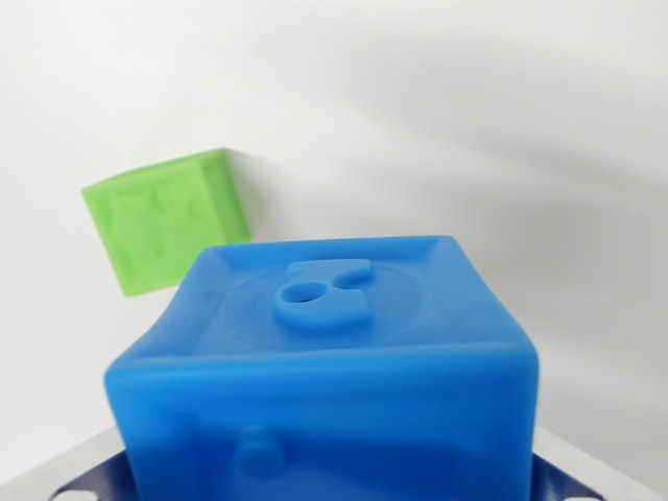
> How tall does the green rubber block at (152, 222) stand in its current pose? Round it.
roughly 0.05 metres
